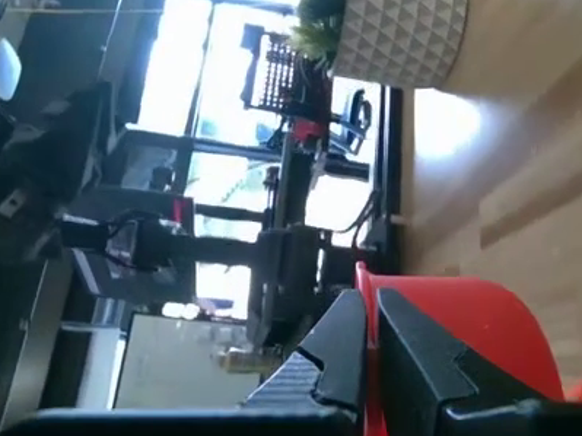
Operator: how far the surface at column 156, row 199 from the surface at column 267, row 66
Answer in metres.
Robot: 1.60 m
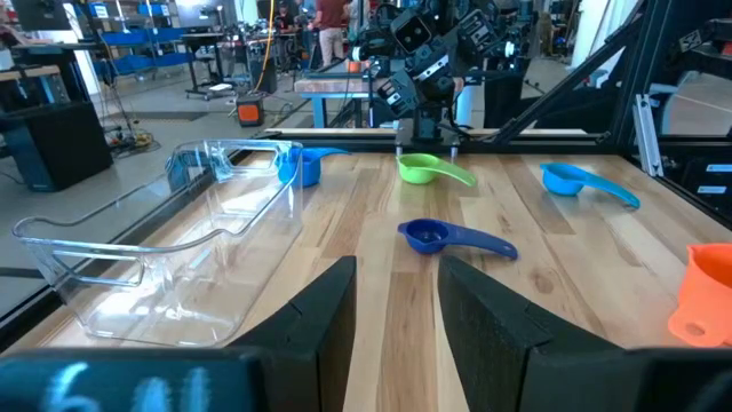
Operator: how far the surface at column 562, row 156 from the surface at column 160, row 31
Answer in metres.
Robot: 5.32 m
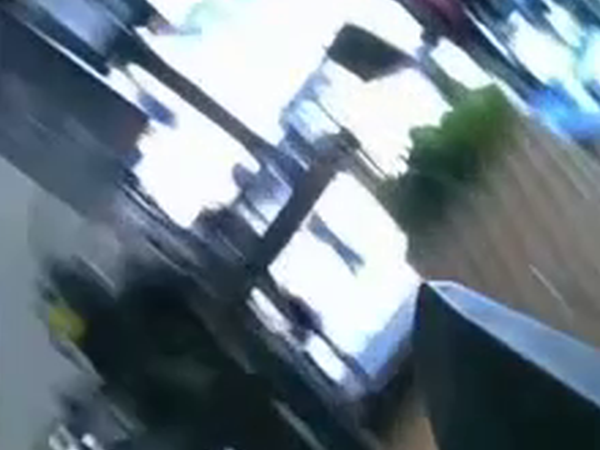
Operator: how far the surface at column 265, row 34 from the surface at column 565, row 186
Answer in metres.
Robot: 2.53 m
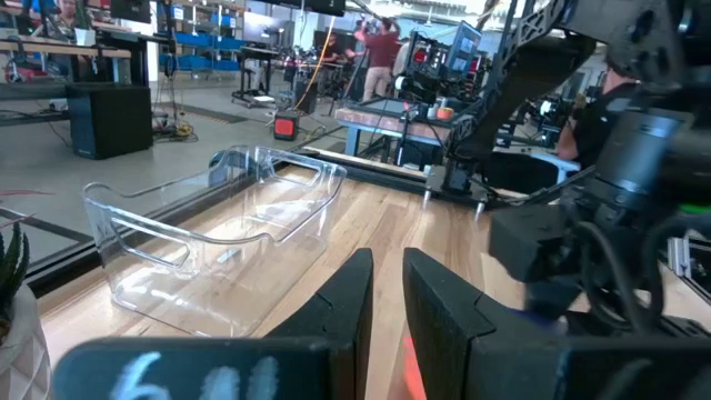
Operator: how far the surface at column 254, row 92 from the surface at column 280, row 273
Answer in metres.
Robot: 4.36 m
